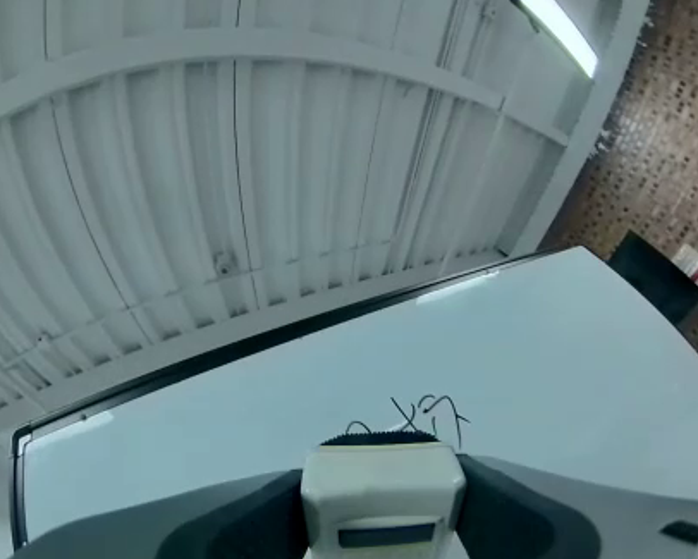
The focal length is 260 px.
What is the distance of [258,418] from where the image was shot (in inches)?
6.83

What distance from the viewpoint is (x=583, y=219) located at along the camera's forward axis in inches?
77.74

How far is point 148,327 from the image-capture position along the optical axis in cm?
132.8

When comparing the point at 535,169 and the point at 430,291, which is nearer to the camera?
the point at 430,291

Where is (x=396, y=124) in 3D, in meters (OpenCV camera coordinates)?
(0.251, -0.902, 1.434)

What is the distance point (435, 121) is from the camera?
1.519 metres

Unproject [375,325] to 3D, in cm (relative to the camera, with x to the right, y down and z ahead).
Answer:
(2.7, 4.7, 26.3)

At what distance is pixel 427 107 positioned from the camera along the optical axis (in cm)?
143.8

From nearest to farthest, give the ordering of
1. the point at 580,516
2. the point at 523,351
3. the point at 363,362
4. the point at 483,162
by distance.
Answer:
the point at 580,516 < the point at 363,362 < the point at 523,351 < the point at 483,162

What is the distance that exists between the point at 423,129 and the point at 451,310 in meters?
1.601

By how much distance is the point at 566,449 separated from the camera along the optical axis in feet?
0.529

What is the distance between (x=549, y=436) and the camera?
6.85 inches

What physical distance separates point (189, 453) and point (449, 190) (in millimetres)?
2160

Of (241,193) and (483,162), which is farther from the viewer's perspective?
(483,162)

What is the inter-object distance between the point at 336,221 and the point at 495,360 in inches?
58.38

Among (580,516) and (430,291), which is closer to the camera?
(580,516)

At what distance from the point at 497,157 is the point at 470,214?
53.7cm

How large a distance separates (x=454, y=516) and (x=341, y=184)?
158.1cm

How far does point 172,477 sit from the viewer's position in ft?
0.425

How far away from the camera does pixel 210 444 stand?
15.3 centimetres

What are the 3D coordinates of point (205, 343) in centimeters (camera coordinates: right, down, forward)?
(-91.2, 36.6, 151.3)

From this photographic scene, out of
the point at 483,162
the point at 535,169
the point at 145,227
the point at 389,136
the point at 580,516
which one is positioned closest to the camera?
the point at 580,516

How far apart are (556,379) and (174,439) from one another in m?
0.383
